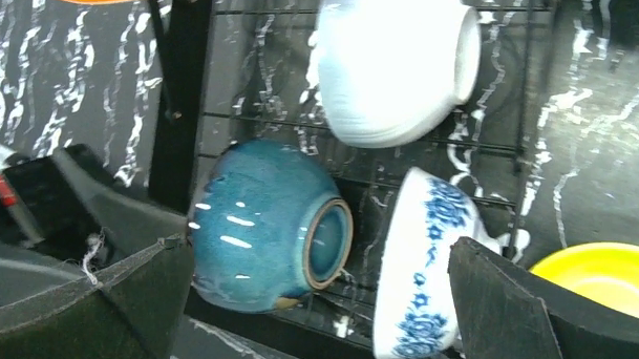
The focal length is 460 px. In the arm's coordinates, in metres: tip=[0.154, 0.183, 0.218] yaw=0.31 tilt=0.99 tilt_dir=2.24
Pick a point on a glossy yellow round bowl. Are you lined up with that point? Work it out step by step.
Glossy yellow round bowl: at (623, 276)
Going straight down, the gripper lands at: (408, 231)
Offset right in the picture ~ 0.100 m
Offset up in the picture ~ -0.031 m
Picture right, in the arm's axes = (cos(yaw), sin(yaw)) = (cos(0.31), sin(0.31)) = (0.952, 0.305)
Picture up, in the arm's axes = (-sin(yaw), cos(yaw)) = (-0.305, 0.952)
Move = offset right * picture right + offset up * picture up = 0.100 * (0.952, 0.305) + (-0.031) * (-0.305, 0.952) = (0.105, 0.001) m
New position = tip + move = (0.154, 0.183) + (0.105, 0.001) = (0.259, 0.184) m
Distance to move = sqrt(0.105**2 + 0.001**2) = 0.105 m
Lined up (within 0.02 m)? 0.105 >= 0.02, so no
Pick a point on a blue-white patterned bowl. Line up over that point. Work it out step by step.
Blue-white patterned bowl: at (434, 218)
Going straight down, the gripper lands at: (408, 231)
Offset right in the picture ~ 0.010 m
Offset up in the picture ~ 0.006 m
Picture right, in the arm's axes = (cos(yaw), sin(yaw)) = (cos(0.31), sin(0.31)) = (0.952, 0.305)
Picture up, in the arm's axes = (-sin(yaw), cos(yaw)) = (-0.305, 0.952)
Move = offset right * picture right + offset up * picture up = 0.010 * (0.952, 0.305) + 0.006 * (-0.305, 0.952) = (0.008, 0.009) m
New position = tip + move = (0.154, 0.183) + (0.008, 0.009) = (0.162, 0.192) m
Distance to move = sqrt(0.008**2 + 0.009**2) = 0.012 m
Lined up to begin with (within 0.02 m)? 0.012 < 0.02, so yes
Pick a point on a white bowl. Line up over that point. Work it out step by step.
White bowl: at (398, 27)
Going straight down, the gripper lands at: (408, 231)
Offset right in the picture ~ -0.003 m
Offset up in the picture ~ 0.103 m
Picture right, in the arm's axes = (cos(yaw), sin(yaw)) = (cos(0.31), sin(0.31)) = (0.952, 0.305)
Picture up, in the arm's axes = (-sin(yaw), cos(yaw)) = (-0.305, 0.952)
Move = offset right * picture right + offset up * picture up = -0.003 * (0.952, 0.305) + 0.103 * (-0.305, 0.952) = (-0.034, 0.097) m
New position = tip + move = (0.154, 0.183) + (-0.034, 0.097) = (0.120, 0.280) m
Distance to move = sqrt((-0.034)**2 + 0.097**2) = 0.103 m
Lined up to begin with (within 0.02 m)? 0.103 >= 0.02, so no
